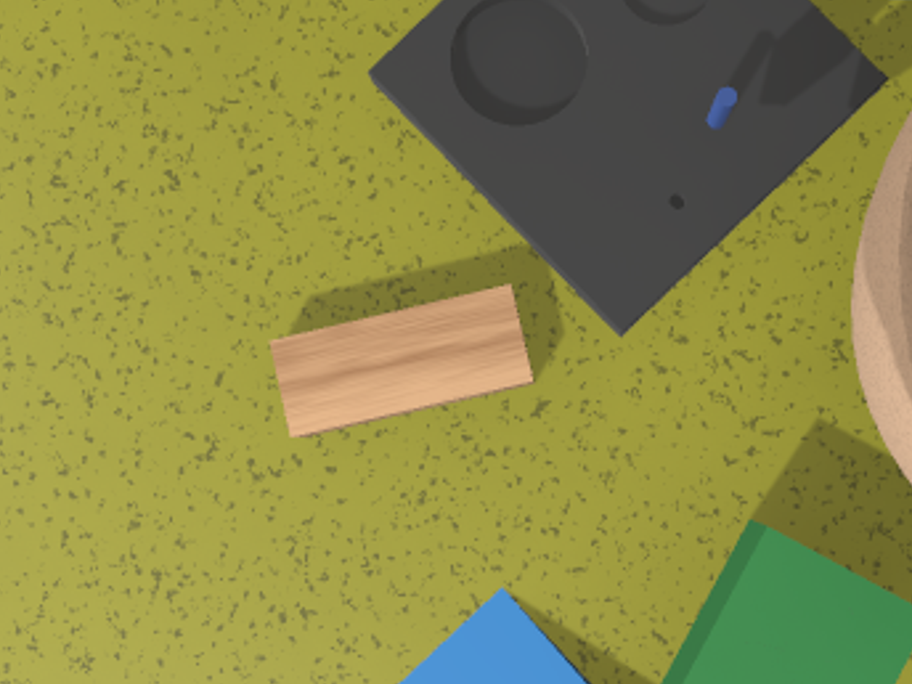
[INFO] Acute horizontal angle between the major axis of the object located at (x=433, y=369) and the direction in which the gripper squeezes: 12°
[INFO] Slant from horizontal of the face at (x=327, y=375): 0°
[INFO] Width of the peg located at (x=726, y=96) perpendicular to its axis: 0.5 cm
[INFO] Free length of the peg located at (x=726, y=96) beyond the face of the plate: 1.7 cm
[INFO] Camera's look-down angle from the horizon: 82°
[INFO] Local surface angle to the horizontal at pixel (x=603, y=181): 0°
